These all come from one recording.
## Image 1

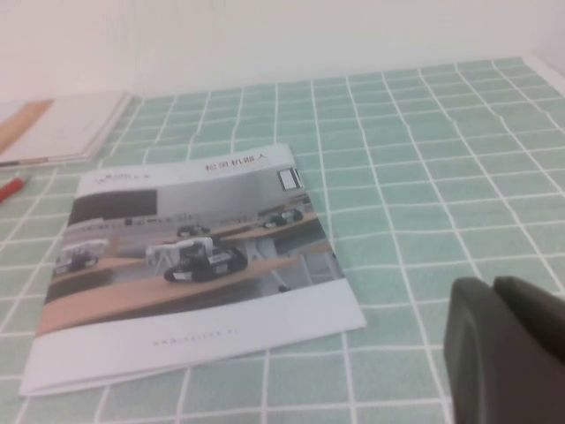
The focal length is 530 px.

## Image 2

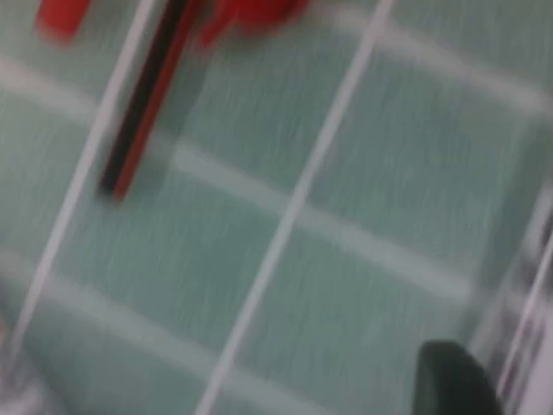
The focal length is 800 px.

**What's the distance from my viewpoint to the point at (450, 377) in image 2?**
3.9 inches.

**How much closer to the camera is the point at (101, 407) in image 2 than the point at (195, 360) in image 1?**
5.3 inches.

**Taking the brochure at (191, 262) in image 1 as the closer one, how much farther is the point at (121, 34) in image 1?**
12.6 inches.

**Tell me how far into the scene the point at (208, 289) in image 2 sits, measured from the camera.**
7.4 inches.

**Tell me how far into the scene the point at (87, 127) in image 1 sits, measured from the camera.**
26.4 inches.

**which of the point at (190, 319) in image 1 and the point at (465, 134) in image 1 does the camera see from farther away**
The point at (465, 134) in image 1.

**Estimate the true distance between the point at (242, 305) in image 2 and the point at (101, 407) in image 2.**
1.7 inches.

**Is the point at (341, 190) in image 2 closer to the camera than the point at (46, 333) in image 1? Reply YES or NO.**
YES.

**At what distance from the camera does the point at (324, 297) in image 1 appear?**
14.2 inches.

